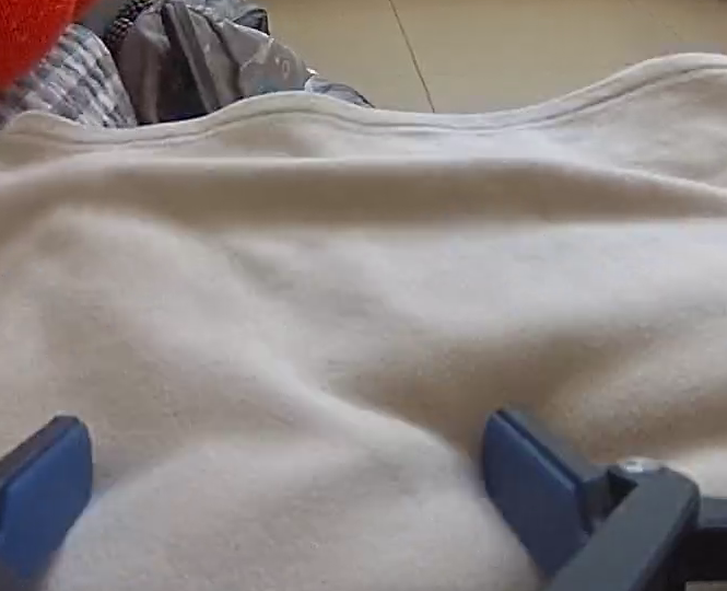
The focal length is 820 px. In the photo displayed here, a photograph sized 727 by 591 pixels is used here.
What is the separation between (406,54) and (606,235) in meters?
1.460

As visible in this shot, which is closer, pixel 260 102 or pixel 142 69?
pixel 260 102

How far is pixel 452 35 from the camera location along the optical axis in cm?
167.6

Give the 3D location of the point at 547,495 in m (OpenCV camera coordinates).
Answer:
(0.028, 0.031, 0.121)

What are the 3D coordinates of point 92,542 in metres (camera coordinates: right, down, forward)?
(-0.046, 0.044, 0.133)

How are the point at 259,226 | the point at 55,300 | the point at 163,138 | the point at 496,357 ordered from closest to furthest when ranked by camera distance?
the point at 496,357 → the point at 55,300 → the point at 259,226 → the point at 163,138

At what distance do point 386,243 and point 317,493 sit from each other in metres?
0.092

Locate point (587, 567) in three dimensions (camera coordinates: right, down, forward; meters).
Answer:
(0.024, 0.029, 0.080)

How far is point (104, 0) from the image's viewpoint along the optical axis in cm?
67.0

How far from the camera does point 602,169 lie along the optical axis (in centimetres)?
23.1

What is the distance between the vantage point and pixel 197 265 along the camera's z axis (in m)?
0.214

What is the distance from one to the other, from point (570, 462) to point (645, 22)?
1.826m

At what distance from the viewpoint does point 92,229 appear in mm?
227

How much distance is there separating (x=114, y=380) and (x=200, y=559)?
2.31 inches

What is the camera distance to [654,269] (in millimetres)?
187

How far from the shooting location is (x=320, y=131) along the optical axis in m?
0.273

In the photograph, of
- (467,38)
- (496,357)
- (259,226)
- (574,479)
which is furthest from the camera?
(467,38)

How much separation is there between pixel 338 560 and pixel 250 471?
0.086ft

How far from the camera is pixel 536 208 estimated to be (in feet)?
0.736

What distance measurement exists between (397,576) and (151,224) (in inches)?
5.53

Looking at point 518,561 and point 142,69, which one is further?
point 142,69

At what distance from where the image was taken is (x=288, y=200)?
23.9cm

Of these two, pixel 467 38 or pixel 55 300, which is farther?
pixel 467 38
